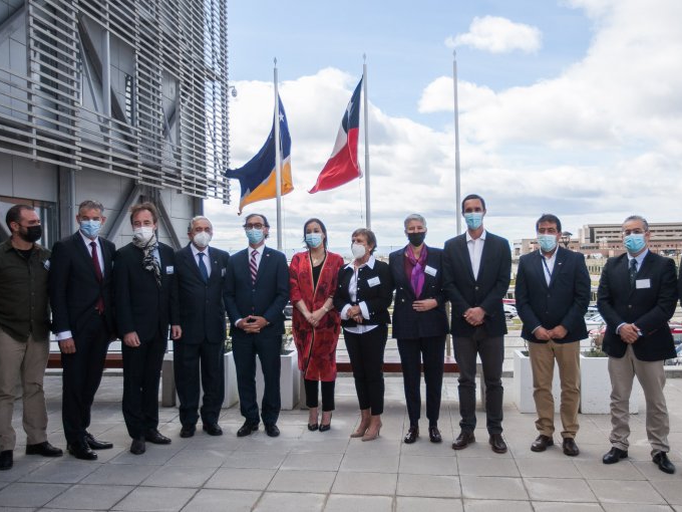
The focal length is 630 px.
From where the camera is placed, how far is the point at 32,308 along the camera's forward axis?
5.00m

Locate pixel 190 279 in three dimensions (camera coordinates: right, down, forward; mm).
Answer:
(-1334, 209, 5613)

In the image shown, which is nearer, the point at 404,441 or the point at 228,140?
the point at 404,441

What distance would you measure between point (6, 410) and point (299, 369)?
2692 mm

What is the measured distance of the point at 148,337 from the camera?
5331 mm

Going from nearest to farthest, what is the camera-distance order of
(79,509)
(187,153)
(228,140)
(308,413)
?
1. (79,509)
2. (308,413)
3. (187,153)
4. (228,140)

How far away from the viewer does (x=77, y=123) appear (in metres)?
14.2

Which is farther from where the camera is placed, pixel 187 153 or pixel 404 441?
pixel 187 153

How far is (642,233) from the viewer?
15.6ft

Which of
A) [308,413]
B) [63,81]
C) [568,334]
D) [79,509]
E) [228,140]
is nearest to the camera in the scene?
[79,509]

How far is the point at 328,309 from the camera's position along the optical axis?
5.71m

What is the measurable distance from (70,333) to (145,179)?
14441mm

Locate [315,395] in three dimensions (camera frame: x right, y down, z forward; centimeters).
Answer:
(-24, 131, 593)

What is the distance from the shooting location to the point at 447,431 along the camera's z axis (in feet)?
18.9

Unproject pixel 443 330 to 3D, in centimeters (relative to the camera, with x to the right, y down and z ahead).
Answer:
(89, 65, 539)

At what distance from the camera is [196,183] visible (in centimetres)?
2120

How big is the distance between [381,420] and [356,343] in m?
1.01

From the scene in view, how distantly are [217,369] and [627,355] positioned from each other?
11.6 ft

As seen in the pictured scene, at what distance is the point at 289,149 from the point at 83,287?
984 centimetres

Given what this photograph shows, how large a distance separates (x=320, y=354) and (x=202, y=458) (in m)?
1.37

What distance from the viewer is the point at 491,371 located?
17.4ft

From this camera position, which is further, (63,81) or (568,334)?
(63,81)

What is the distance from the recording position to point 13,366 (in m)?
4.98
